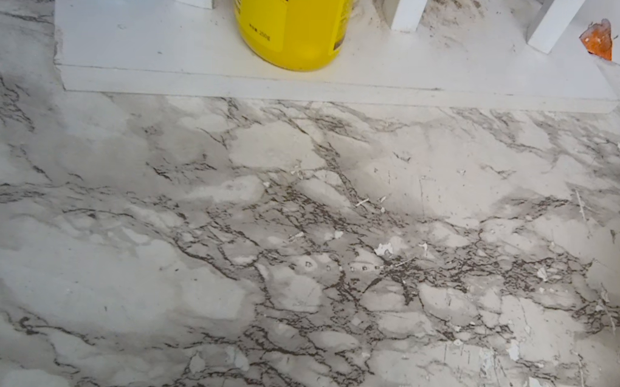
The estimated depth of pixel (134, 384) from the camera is 0.189m.
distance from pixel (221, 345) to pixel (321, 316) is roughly 0.051m
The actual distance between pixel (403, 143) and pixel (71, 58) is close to 0.200m.
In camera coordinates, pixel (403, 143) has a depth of 0.300m.
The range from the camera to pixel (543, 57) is 0.383m.
